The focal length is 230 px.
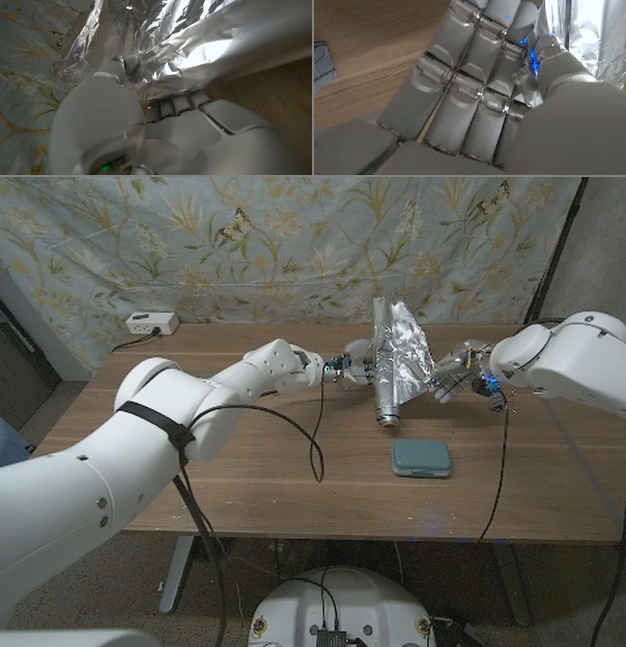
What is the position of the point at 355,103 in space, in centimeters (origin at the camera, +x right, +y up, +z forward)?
(-16.9, -2.3, 35.7)

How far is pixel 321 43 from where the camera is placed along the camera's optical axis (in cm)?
26.9

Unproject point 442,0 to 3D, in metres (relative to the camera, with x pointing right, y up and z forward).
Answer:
(-0.029, 0.088, 0.265)

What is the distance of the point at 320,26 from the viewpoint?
0.257 m

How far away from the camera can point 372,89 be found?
34.4cm

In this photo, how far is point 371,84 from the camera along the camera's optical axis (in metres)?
0.335

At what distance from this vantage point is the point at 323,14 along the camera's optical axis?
0.816ft

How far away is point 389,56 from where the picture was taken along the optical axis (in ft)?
1.007

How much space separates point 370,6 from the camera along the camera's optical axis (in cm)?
25.3

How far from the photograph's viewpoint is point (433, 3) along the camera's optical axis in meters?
0.266

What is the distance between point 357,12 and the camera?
25.5 cm
